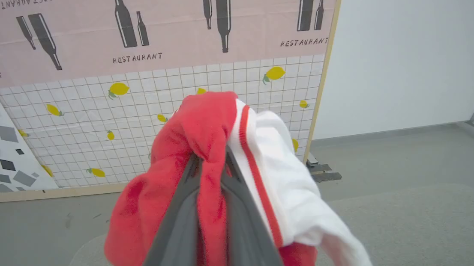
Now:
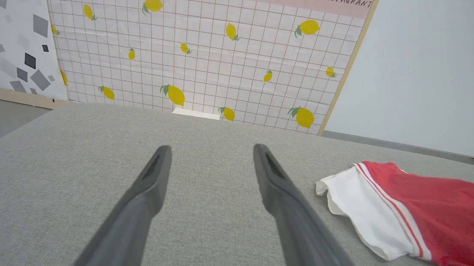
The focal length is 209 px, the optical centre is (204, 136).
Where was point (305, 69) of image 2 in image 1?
[280, 108]
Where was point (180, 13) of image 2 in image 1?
[148, 90]
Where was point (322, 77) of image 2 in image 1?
[297, 110]
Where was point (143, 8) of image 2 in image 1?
[110, 95]
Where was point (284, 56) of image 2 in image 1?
[258, 102]
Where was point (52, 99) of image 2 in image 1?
[42, 191]
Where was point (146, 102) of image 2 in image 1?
[138, 171]
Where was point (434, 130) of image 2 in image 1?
[404, 112]
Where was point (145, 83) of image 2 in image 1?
[131, 155]
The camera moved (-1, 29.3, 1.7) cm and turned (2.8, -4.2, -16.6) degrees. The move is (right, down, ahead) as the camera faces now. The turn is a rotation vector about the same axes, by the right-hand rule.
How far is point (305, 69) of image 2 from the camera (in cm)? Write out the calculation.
In image 1: (280, 108)
Lens distortion: small
With the camera's turn undone = (280, 108) rotated by (-2.8, 4.2, 16.6) degrees = (301, 143)
Disparity in y = 143 − 69 = 74 px
Pixels from centre = 143 − 136 = 7 px
Depth = (focal length × move down − pixels from centre × move ahead) / disparity = (209 × 29.3 − 7 × 1.7) / 74 = (6123.7 − 11.9) / 74 = 6111.8 / 74 = 82.6 cm
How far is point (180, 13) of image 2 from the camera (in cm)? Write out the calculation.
In image 1: (148, 90)
Lens distortion: small
With the camera's turn undone = (148, 90) rotated by (-2.8, 4.2, 16.6) degrees = (178, 90)
Disparity in y = 90 − 13 = 77 px
Pixels from centre = 90 − 136 = -46 px
Depth = (focal length × move down − pixels from centre × move ahead) / disparity = (209 × 29.3 − (-46) × 1.7) / 77 = (6123.7 − (-78.2)) / 77 = 6201.9 / 77 = 80.5 cm
